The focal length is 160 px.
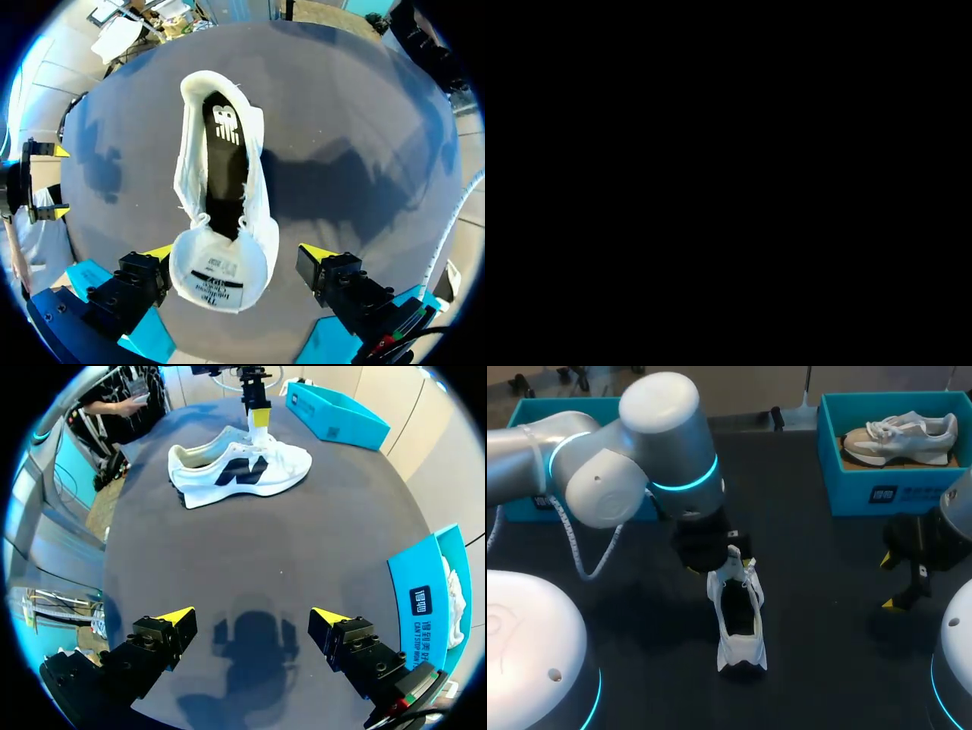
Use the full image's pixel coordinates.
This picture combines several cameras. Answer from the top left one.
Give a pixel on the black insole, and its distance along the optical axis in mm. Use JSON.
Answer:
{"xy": [224, 172], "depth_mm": 201}

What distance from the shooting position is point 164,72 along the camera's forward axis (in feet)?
0.818

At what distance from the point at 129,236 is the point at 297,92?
0.441m

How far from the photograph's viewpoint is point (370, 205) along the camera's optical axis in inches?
7.78

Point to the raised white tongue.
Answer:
(219,271)

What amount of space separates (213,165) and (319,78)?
226 mm

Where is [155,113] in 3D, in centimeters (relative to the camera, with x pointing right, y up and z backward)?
(-16.8, 14.0, -25.6)

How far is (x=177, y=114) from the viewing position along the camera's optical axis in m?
0.247

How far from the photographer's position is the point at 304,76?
205 mm

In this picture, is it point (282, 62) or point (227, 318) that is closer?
point (282, 62)

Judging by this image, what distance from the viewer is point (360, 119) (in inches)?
7.58

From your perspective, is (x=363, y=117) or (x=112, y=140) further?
(x=112, y=140)

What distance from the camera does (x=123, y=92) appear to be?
0.900 feet

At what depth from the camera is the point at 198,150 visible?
186 mm

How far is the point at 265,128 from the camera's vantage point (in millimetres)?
223

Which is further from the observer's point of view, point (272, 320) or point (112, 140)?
point (112, 140)

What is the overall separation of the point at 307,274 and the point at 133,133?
36.9 cm

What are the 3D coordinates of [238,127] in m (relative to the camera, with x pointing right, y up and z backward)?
(-0.003, 0.073, -0.191)

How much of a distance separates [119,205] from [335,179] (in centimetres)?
43.0
